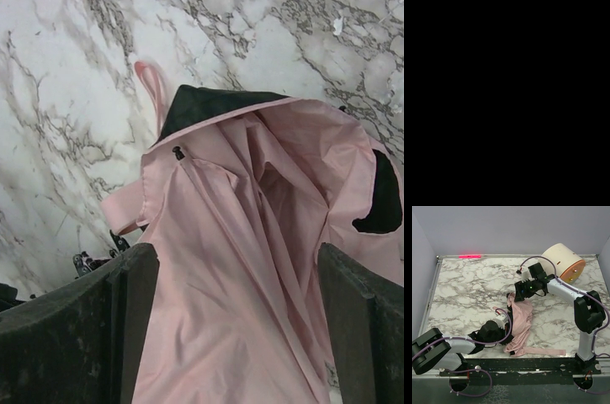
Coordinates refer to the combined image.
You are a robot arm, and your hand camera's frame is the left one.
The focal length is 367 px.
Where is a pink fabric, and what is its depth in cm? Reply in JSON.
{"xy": [243, 244], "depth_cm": 15.9}
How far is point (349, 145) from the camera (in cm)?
17.7
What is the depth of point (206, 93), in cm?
14.6
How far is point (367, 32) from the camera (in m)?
0.191
